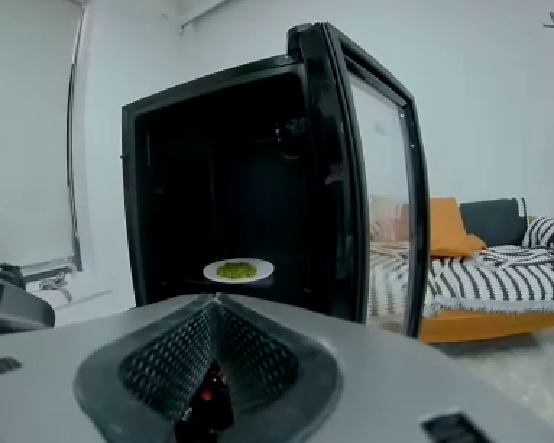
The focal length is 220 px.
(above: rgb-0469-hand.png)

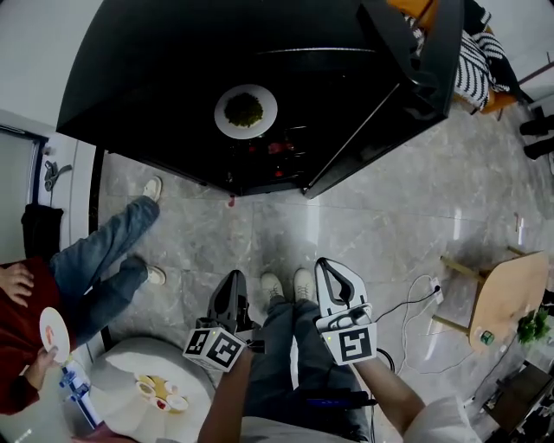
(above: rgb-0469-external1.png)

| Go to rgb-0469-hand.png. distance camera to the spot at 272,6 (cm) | 132.8 |
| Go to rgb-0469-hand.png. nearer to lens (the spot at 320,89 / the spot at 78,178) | spot at 320,89 |
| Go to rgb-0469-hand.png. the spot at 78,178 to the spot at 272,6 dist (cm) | 200.4 |
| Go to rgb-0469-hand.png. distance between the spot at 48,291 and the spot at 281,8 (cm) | 255.7 |
